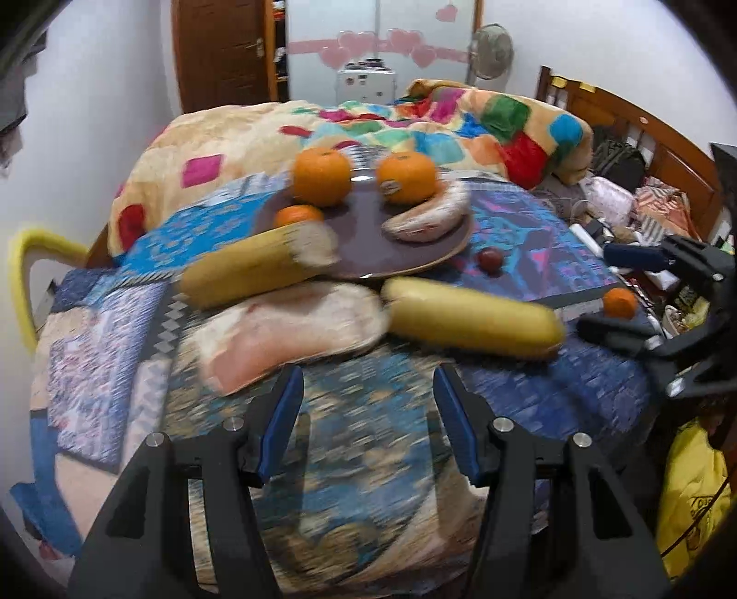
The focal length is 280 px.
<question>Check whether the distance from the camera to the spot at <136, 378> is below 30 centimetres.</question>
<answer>Yes.</answer>
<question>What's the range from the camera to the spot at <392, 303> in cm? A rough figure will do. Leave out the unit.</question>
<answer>15</answer>
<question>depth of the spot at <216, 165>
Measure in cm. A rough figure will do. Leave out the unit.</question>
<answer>46</answer>
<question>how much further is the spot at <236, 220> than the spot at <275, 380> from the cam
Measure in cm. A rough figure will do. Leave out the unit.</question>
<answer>11</answer>
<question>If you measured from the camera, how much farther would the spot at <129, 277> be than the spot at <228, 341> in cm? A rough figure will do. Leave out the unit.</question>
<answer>6</answer>
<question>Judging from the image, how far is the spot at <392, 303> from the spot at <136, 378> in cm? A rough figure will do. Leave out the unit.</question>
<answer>18</answer>
